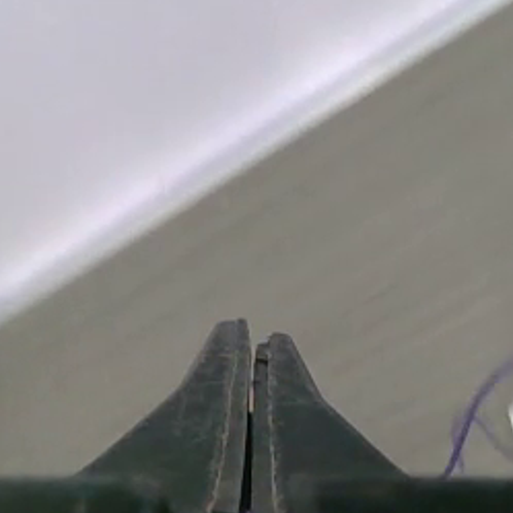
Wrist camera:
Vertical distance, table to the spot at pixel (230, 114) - 1.9 cm
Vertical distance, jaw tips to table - 31.7 cm
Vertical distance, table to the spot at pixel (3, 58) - 17.1 cm
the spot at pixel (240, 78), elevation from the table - 4.3 cm
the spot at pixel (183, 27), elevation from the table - 10.8 cm
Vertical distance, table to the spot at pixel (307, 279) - 0.0 cm
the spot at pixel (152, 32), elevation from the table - 12.0 cm
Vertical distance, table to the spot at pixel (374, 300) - 0.0 cm
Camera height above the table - 43.5 cm
